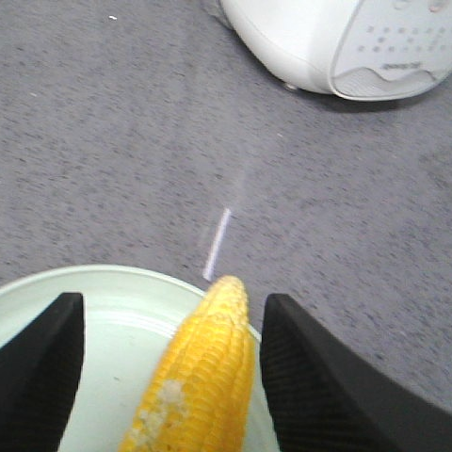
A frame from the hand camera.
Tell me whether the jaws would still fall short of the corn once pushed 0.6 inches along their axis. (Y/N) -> Y
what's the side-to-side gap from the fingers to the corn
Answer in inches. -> right 0.2 inches
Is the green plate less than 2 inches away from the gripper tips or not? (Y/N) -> N
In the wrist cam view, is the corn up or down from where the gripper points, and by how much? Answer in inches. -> down 2.3 inches
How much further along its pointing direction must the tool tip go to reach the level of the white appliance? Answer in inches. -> 11.6 inches
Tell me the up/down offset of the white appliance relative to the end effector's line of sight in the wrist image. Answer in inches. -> up 2.3 inches
